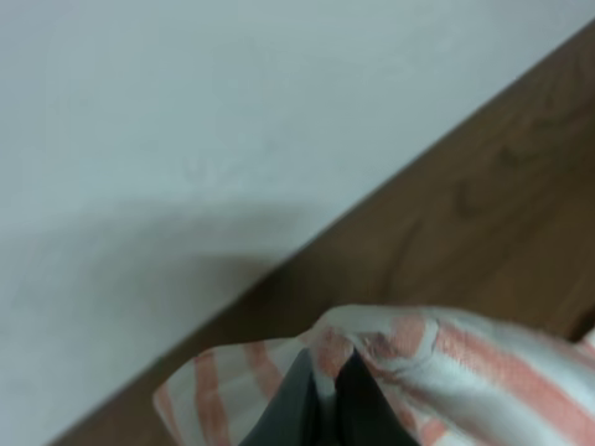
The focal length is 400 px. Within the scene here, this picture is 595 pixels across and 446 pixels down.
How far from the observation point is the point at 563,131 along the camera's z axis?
0.464 m

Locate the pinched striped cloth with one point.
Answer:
(441, 359)

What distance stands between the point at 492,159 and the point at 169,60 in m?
0.375

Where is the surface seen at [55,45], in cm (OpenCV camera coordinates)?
(-12.8, -9.4, 21.8)

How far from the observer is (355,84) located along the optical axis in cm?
36.0

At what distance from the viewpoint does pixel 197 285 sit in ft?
1.245

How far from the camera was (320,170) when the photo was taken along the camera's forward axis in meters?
0.394

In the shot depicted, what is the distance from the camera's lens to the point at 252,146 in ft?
1.082

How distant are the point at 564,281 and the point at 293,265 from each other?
26.4 cm

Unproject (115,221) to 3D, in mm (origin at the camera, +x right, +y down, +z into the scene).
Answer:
(-129, -1, 293)

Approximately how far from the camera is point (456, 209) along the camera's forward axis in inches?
16.96

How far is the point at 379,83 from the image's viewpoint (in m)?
0.379

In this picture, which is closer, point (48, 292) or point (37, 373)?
point (48, 292)

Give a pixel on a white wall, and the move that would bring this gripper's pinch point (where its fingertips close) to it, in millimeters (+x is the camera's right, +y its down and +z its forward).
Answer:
[169,136], offset (-93, -93, 188)

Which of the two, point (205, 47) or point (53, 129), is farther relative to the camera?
point (205, 47)

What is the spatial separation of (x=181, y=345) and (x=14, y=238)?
194 mm

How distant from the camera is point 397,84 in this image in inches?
15.50

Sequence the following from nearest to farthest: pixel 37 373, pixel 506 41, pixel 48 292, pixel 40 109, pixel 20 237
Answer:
pixel 40 109 < pixel 20 237 < pixel 48 292 < pixel 37 373 < pixel 506 41

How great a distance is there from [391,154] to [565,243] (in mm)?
200
